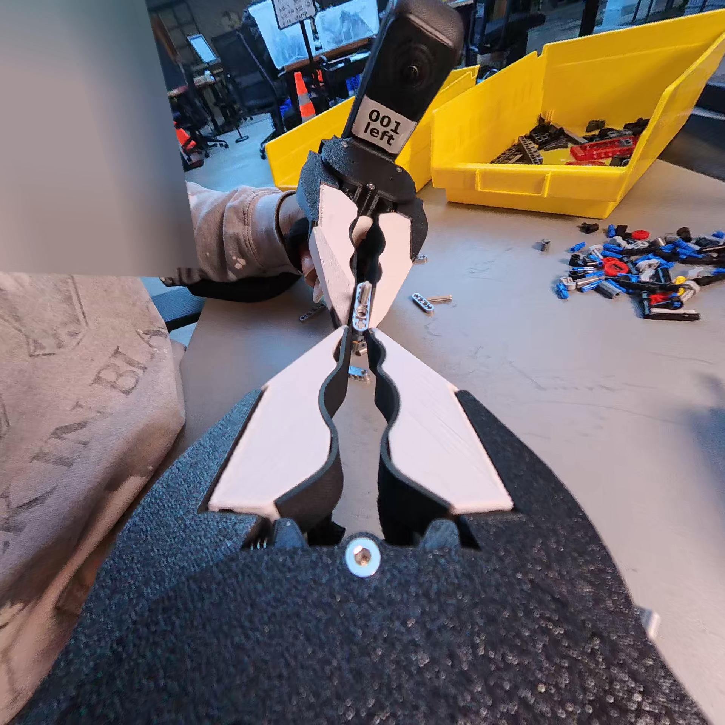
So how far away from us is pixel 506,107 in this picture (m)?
0.430 meters
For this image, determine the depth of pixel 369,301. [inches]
6.4 inches
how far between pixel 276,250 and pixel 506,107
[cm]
40.2 centimeters
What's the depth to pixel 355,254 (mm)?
177 millimeters
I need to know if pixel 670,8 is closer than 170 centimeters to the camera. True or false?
False
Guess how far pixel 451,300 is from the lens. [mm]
286 millimeters
